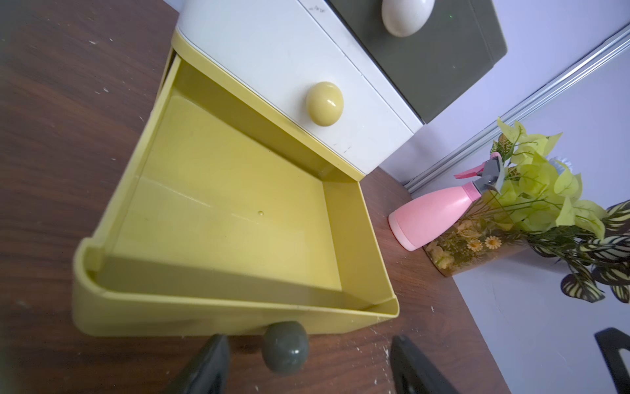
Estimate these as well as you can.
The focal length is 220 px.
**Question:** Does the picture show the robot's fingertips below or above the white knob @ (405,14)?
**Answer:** Below

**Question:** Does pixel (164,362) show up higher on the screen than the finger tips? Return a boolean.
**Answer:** False

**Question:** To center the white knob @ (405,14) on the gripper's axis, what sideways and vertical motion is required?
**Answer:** 0.052m to the right, then 0.126m up

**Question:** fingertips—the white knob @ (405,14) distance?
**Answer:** 0.169m

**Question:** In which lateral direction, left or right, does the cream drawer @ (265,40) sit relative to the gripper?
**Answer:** Left

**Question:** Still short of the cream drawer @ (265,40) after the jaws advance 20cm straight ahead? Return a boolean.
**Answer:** False

